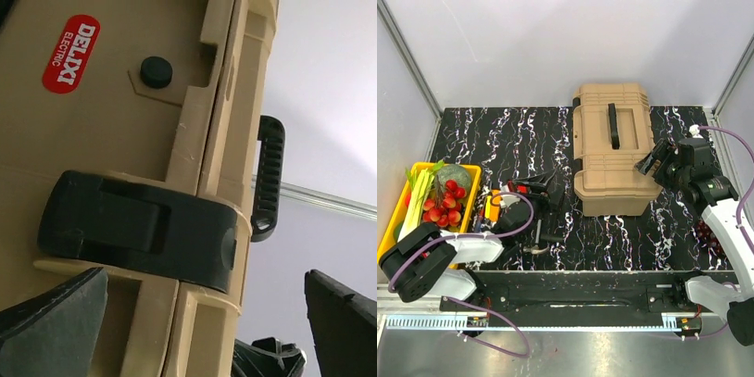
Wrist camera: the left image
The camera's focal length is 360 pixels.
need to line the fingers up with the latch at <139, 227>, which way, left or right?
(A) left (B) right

(A) left

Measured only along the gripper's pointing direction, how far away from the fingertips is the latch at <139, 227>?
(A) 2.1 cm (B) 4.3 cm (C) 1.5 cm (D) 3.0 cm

(B) 4.3 cm

